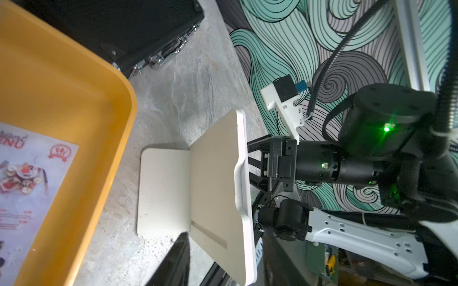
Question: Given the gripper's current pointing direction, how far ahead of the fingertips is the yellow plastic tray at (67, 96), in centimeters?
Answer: roughly 17.9 cm

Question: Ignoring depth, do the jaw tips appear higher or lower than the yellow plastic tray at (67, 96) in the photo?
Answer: lower

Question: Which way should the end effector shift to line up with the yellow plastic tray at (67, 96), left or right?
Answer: left

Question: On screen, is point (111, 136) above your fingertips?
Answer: yes

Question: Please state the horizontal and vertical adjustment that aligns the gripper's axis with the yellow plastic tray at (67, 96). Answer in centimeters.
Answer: 23.3 cm to the left; 4.2 cm up

